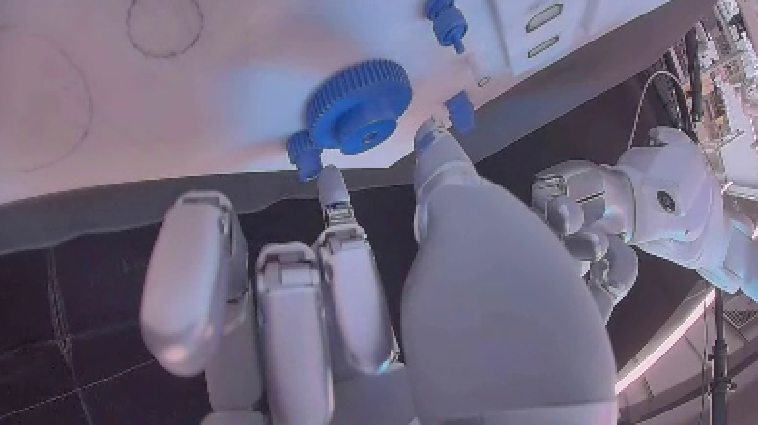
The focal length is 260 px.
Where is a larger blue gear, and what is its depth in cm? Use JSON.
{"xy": [358, 109], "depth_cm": 12.5}
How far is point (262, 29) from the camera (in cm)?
7.2
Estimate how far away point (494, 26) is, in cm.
12.9
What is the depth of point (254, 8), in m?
0.063
